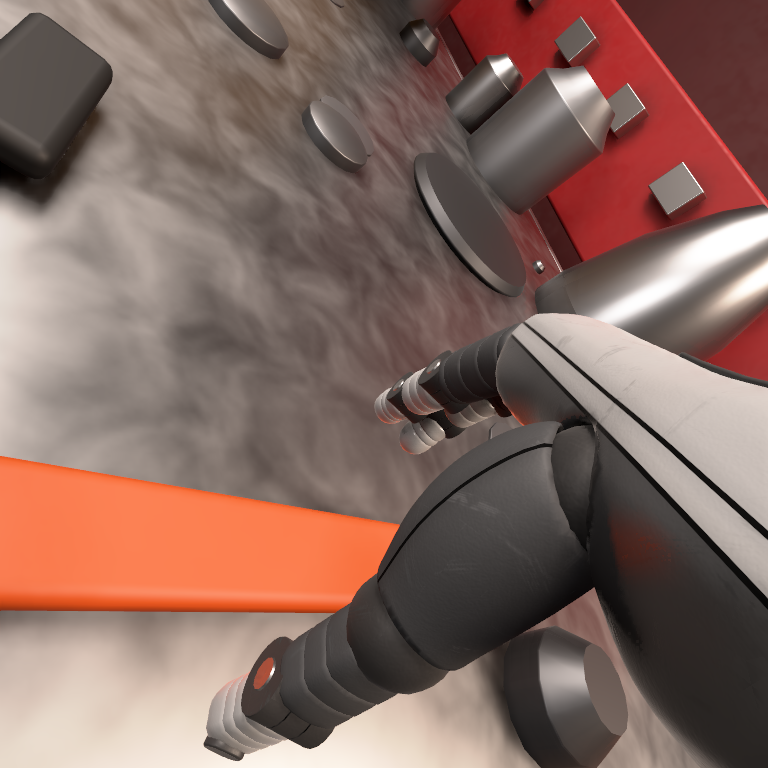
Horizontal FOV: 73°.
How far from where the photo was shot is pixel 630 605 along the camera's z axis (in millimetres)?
65

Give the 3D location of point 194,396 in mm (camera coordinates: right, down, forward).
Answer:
(-96, 6, 264)

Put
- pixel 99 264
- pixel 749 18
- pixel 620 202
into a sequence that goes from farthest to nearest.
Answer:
1. pixel 749 18
2. pixel 620 202
3. pixel 99 264

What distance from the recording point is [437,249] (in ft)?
1.989

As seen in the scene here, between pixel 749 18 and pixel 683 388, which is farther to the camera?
pixel 749 18

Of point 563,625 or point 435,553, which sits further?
point 563,625

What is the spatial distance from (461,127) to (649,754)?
0.991 metres

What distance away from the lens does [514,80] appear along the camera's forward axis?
97.2 centimetres

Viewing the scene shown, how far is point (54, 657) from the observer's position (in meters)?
0.174

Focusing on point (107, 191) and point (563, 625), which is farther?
point (563, 625)

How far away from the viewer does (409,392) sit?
187 millimetres

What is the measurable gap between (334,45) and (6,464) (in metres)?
0.701

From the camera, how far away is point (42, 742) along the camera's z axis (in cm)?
16.2

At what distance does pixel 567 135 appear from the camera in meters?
0.872

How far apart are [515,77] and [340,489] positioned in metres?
0.956

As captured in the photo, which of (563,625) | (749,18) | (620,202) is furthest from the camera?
(749,18)

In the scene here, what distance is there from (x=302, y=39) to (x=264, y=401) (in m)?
0.524

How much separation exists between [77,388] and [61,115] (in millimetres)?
139

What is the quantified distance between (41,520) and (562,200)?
122.1 centimetres

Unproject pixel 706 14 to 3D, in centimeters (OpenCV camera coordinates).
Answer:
(100.2, -114.8, 161.7)

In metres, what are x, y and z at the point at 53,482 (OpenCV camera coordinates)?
(-0.117, 0.035, 0.184)

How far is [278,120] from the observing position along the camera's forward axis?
0.473 metres

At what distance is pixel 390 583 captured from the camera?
9.4 centimetres
